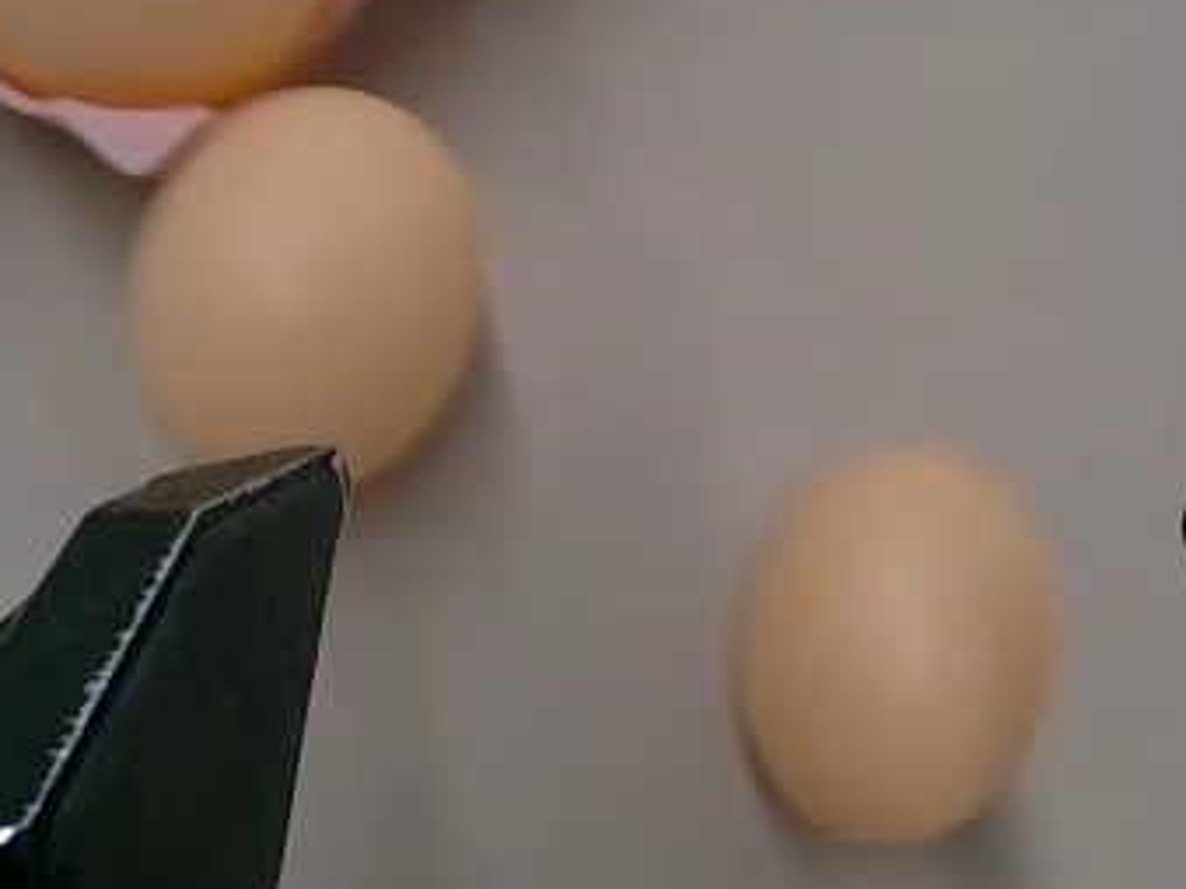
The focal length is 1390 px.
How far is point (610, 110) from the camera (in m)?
0.202
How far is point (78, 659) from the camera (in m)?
0.064
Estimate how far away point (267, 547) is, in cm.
8.3
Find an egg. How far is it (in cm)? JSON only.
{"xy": [904, 600], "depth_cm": 15.6}
